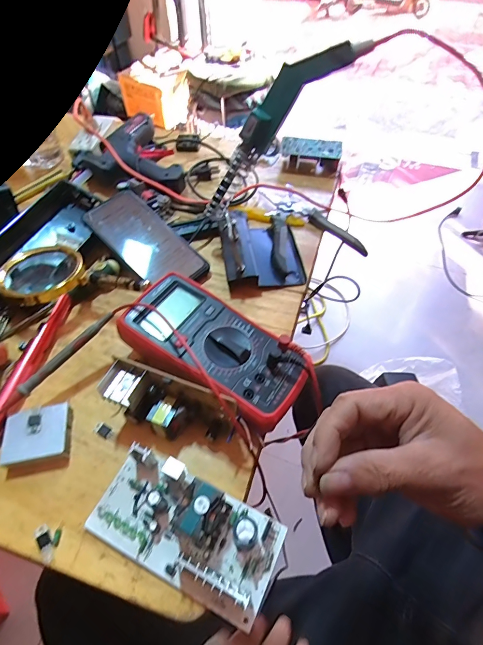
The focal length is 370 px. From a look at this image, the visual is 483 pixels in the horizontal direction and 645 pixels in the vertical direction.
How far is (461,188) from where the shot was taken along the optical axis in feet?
5.196

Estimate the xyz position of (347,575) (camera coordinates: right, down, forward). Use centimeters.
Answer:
(10.6, 25.3, 36.8)

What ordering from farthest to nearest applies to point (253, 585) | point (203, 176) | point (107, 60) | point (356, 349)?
point (107, 60), point (356, 349), point (203, 176), point (253, 585)

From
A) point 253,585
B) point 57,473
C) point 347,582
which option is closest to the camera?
point 253,585

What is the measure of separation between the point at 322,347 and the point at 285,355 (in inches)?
28.52

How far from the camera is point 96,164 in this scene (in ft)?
1.752

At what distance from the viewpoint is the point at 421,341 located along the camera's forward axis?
1.030 metres

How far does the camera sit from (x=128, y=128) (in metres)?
0.580

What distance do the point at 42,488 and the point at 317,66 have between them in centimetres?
45.9

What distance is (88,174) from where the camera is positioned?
54.5cm

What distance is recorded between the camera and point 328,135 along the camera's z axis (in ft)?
7.512

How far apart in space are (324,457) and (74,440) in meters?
0.239

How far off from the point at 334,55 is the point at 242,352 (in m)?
0.287

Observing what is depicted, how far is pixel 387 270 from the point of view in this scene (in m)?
1.179

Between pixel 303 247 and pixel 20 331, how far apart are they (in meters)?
0.357

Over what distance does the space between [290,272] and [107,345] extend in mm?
232

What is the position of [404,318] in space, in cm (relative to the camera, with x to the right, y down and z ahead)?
(48.2, -1.1, 108.2)

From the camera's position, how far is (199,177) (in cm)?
58.0

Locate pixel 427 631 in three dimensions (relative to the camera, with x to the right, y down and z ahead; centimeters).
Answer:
(16.7, 27.7, 33.0)

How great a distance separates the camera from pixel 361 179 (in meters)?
1.507

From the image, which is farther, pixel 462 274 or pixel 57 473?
pixel 462 274

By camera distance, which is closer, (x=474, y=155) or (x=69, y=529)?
(x=69, y=529)

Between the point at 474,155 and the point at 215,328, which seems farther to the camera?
the point at 474,155
